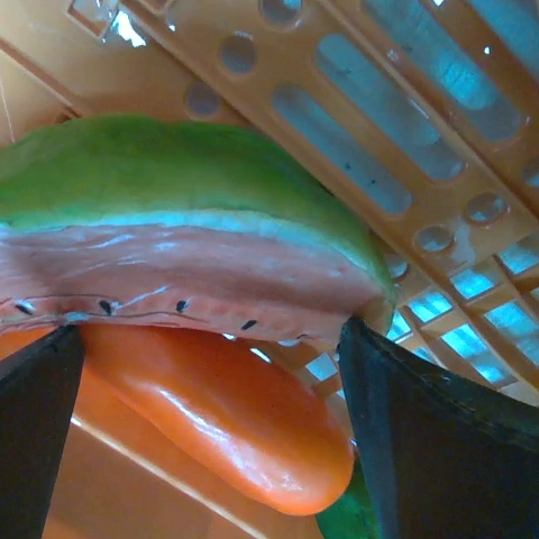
> Quick one: depth of the carrot near [235, 410]?
Options: 3.0 centimeters | 1.4 centimeters | 13.3 centimeters | 6.3 centimeters
13.3 centimeters
> If I wanted my jaws lined up with the carrot near [235, 410], how far would I slide sideways?
0.9 centimeters right
